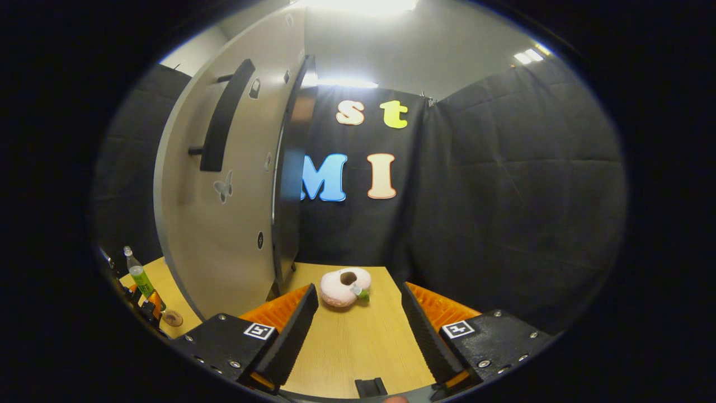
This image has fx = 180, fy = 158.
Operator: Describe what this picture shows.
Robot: A fisheye view from a gripper shows a pink ring-shaped object on a light wooden surface, with a pale open door on the left and colourful letters on a black backdrop.
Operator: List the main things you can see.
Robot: Open door, letters, pink ring-shaped object, bottle, wooden surface, black curtains, gripper jaws
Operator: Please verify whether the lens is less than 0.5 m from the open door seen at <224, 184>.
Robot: yes
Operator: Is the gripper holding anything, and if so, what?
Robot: No, it looks empty
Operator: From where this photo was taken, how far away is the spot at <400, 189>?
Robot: 0.994 m
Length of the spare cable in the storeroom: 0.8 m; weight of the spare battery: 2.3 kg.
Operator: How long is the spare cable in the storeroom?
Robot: 0.8 m
